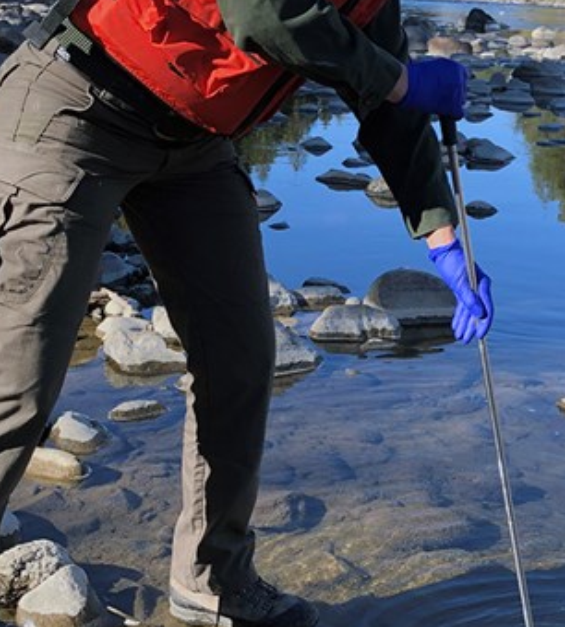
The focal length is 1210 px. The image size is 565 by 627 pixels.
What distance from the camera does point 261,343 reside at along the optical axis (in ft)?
10.9

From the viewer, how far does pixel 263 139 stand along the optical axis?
51.6 feet

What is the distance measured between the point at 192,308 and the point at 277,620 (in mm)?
1020

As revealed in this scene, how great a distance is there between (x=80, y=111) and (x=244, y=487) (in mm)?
1225

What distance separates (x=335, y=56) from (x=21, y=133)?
77cm

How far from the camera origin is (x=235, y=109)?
2892 mm

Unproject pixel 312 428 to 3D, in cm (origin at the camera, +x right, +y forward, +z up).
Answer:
(14, 546, -52)

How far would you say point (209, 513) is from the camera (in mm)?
3530

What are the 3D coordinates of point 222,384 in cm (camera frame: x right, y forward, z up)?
(-17, 335, -20)

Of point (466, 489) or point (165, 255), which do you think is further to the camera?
point (466, 489)

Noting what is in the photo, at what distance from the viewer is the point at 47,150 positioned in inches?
111

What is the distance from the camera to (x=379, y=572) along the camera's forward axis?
13.5 feet

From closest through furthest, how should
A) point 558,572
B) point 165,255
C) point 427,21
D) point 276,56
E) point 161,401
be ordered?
1. point 276,56
2. point 165,255
3. point 558,572
4. point 161,401
5. point 427,21

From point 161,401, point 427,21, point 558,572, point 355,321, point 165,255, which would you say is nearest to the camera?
point 165,255

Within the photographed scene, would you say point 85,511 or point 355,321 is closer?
point 85,511

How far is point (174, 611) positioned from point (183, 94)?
5.51 feet

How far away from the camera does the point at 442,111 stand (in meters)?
3.01

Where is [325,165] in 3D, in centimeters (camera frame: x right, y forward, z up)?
(49, 1351, 166)

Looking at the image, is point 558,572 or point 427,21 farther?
point 427,21

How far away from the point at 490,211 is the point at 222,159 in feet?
26.2

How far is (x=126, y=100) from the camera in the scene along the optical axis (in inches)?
112

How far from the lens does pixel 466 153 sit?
45.5 ft

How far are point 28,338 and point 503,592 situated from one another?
1952 mm
